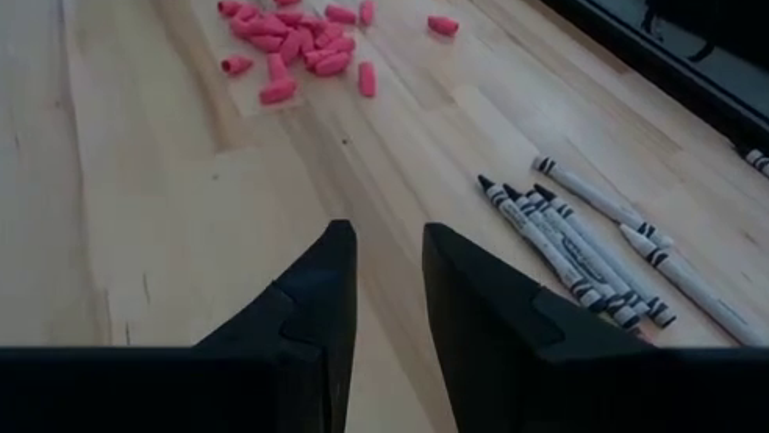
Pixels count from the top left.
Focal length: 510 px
[request] sideways move needed to align with the grey crayon at column 619, row 213?
[reply] right: 13.5 centimeters
[request] How far forward along the approach axis does the grey crayon at column 619, row 213 sit relative to the gripper's fingertips?
[reply] about 14.7 centimeters
